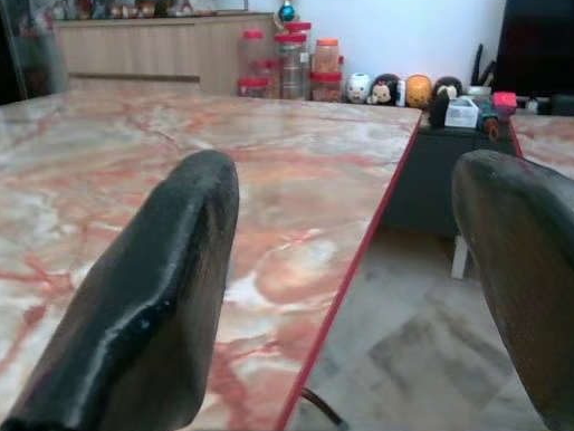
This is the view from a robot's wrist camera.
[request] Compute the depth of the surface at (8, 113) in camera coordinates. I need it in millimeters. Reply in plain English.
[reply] The camera is separated from the surface at (8, 113) by 920 mm.
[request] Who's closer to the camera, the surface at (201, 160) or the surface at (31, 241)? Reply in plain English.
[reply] For the surface at (201, 160) versus the surface at (31, 241), closer to the camera is the surface at (201, 160).
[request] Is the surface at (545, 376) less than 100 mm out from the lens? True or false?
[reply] true
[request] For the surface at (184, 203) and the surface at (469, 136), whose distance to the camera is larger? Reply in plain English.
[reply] Between the surface at (184, 203) and the surface at (469, 136), the greater distance from the camera belongs to the surface at (469, 136).
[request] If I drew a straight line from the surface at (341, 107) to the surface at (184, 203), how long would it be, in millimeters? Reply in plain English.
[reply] The real-world distance between the surface at (341, 107) and the surface at (184, 203) is approximately 893 mm.
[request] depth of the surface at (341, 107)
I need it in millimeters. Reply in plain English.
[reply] The surface at (341, 107) sits 925 mm from the camera.
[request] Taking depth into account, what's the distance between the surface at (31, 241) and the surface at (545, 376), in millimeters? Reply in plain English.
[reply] Straight-line distance, the surface at (31, 241) to the surface at (545, 376): 435 mm.
